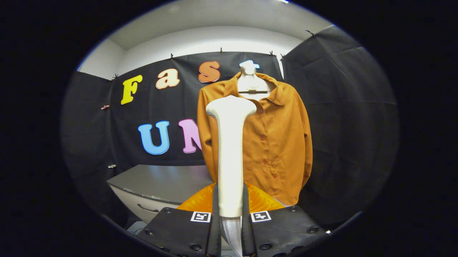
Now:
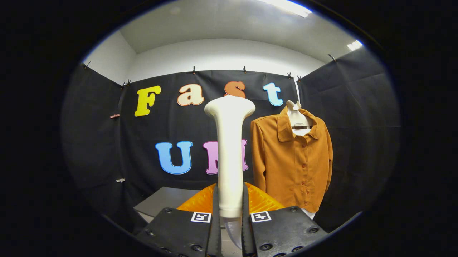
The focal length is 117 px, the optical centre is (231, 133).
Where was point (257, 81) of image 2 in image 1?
[234, 59]
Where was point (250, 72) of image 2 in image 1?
[227, 52]
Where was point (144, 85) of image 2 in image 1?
[128, 77]
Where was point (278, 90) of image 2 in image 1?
[257, 66]
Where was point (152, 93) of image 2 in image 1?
[135, 82]
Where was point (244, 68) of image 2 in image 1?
[220, 49]
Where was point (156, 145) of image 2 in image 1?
[139, 128]
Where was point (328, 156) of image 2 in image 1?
[302, 130]
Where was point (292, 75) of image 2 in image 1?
[275, 54]
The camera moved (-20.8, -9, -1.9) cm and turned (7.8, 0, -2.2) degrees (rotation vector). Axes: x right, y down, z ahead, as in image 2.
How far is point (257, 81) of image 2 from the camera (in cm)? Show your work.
Match in image 1: (234, 59)
Lens distortion: too large to triangulate
Depth ≈ 105.3 cm
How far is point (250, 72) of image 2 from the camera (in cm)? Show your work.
Match in image 1: (227, 52)
Lens distortion: too large to triangulate
Depth ≈ 106.3 cm
